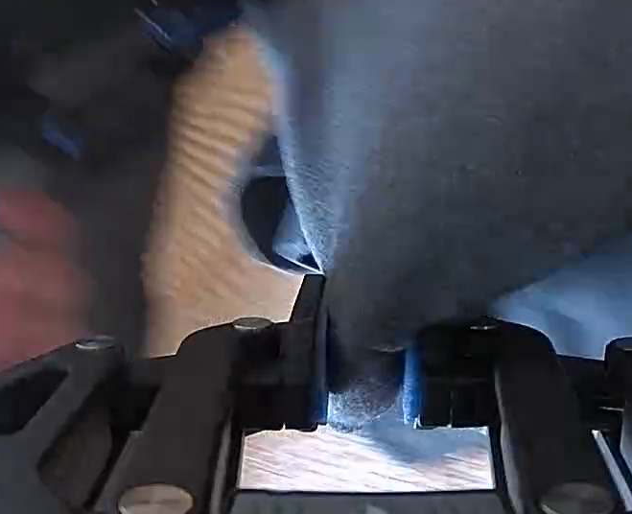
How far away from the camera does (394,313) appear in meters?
0.108

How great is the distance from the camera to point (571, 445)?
0.229 ft

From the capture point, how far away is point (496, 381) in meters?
0.088

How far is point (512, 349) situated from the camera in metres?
0.096

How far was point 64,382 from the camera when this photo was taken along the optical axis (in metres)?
0.086

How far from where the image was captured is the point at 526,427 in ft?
0.244

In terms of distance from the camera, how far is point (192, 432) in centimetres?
7.6

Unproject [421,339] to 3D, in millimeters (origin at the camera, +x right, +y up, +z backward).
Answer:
(16, -13, -105)

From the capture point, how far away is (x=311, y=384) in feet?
0.319

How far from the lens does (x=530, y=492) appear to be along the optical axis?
2.45 inches

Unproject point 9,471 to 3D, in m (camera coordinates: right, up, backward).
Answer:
(-0.031, -0.022, -0.065)

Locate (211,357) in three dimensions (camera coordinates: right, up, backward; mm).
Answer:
(-14, -14, -94)
